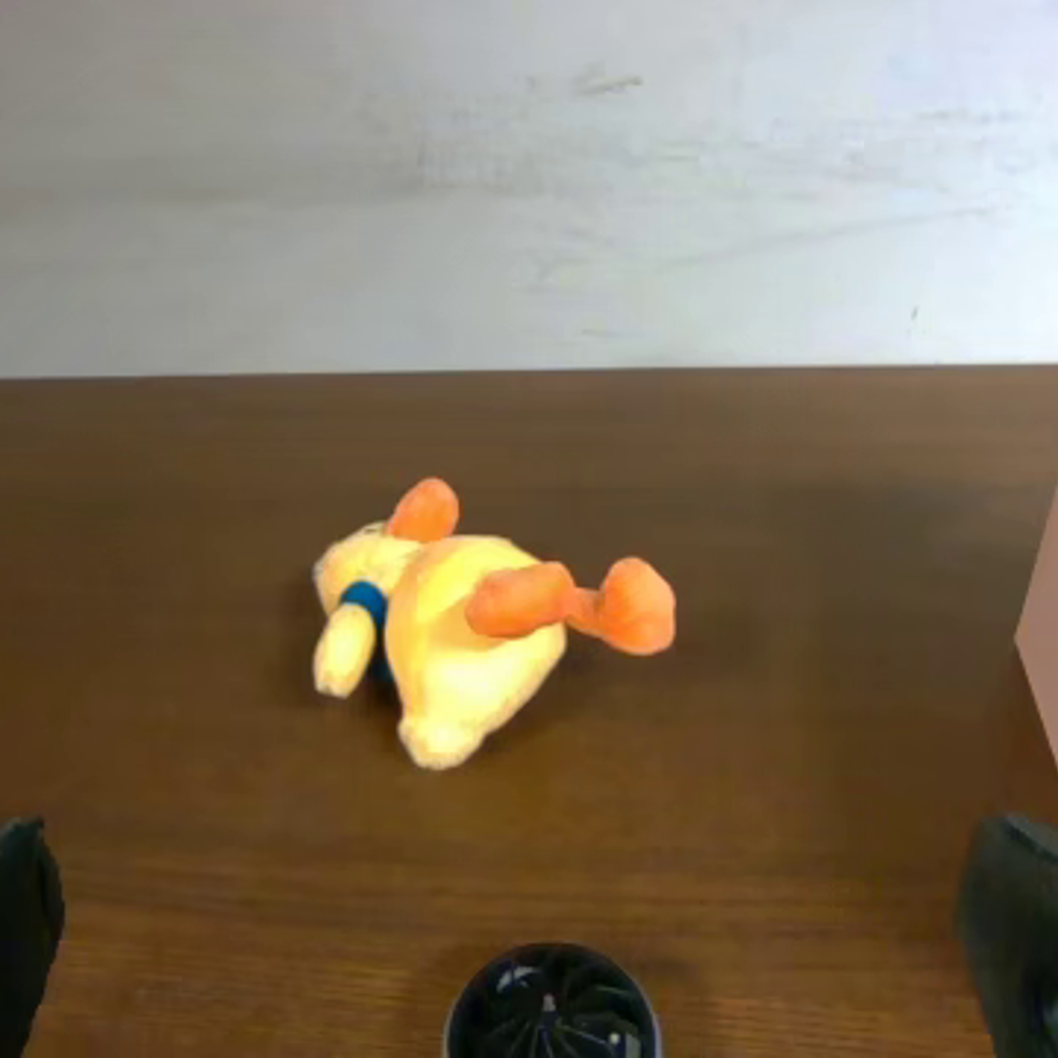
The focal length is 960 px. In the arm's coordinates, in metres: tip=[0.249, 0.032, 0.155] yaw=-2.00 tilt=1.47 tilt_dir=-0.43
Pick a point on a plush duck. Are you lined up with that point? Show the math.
Plush duck: pixel (448, 606)
Where the gripper would land if lowered vertically: below the picture
Gap right in the picture ~ -0.029 m
Gap up in the picture ~ 0.195 m
Picture right, in the arm's axes = (cos(yaw), sin(yaw)) = (cos(-2.00), sin(-2.00)) = (-0.416, -0.909)
Picture up, in the arm's axes = (-sin(yaw), cos(yaw)) = (0.909, -0.416)
Move = gap right * picture right + gap up * picture up = -0.029 * (-0.416, -0.909) + 0.195 * (0.909, -0.416) = (0.189, -0.055) m
Target = tip + move = (0.249, 0.032) + (0.189, -0.055) = (0.438, -0.023) m
Distance to move = sqrt(0.189**2 + (-0.055)**2) = 0.197 m
Lined up (within 0.02 m)? 0.197 >= 0.02, so no
